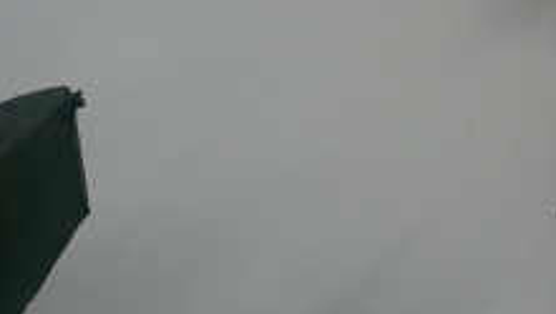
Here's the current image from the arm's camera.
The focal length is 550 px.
Comparing how far the surface at (21, 16) and the surface at (328, 285) are from the camera, the nearer is the surface at (328, 285).
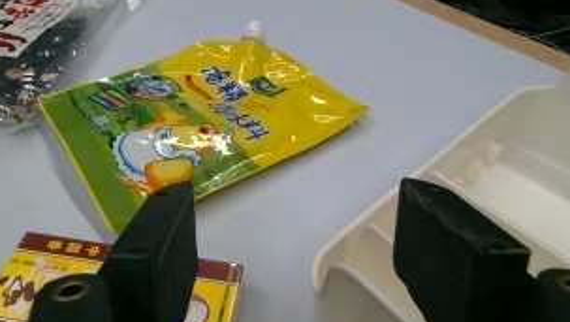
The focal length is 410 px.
Comparing how far the surface at (527, 19) and the surface at (142, 258) are from the camera, the nearer is the surface at (142, 258).
